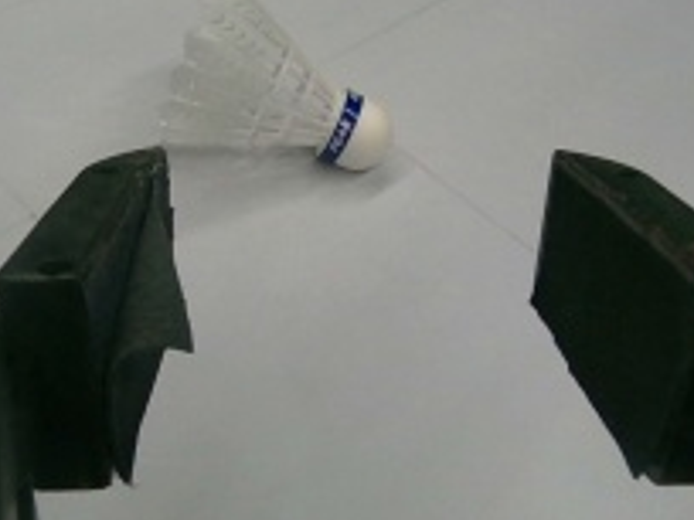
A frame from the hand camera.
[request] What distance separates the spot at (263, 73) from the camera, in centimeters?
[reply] 23.5
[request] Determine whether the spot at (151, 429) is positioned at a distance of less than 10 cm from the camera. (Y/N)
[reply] N
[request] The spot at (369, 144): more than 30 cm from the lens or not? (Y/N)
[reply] N
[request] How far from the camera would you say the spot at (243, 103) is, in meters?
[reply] 0.237
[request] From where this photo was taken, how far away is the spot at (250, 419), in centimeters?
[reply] 20.4
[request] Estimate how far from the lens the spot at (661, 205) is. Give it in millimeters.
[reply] 97
